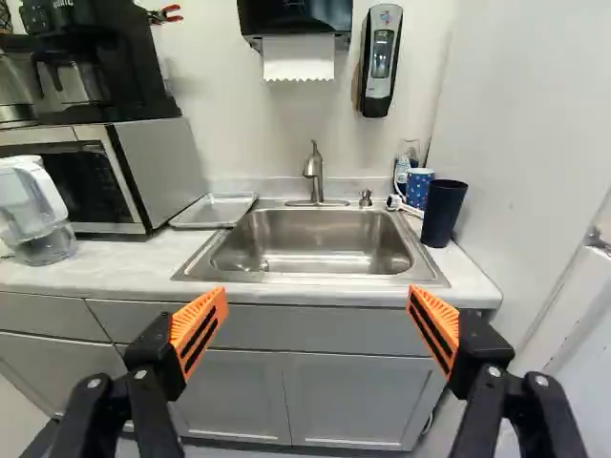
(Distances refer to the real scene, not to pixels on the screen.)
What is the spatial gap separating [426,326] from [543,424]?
0.230 ft

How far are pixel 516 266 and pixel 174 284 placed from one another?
0.71m

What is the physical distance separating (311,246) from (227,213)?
352mm

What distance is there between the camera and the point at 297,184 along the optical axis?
983mm

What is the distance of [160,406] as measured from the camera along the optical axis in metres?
0.09

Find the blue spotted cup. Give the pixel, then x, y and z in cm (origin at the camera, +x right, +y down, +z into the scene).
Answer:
(418, 188), at (36.9, -17.8, 80.5)

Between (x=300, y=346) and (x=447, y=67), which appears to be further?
(x=447, y=67)

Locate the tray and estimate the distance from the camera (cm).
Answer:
(214,210), 87.6 cm

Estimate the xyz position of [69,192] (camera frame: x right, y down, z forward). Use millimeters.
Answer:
(-687, -130, 618)

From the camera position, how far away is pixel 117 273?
555 millimetres

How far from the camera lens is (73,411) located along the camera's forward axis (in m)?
0.09

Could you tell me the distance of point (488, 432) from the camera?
8.0 centimetres

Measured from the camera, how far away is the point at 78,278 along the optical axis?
0.54 metres

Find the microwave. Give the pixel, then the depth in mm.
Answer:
(159, 172), 702 mm

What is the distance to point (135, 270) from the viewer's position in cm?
56.4

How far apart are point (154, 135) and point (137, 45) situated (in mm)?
239

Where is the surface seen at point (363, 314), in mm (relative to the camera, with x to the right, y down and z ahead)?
(106, 164, 493)

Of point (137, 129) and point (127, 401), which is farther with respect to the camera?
point (137, 129)

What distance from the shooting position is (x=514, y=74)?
0.44 m

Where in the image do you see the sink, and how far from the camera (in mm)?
(311, 243), 943 mm

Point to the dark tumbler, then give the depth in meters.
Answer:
[444, 212], 0.574 meters

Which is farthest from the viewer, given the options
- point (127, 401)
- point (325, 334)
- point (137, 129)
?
point (137, 129)
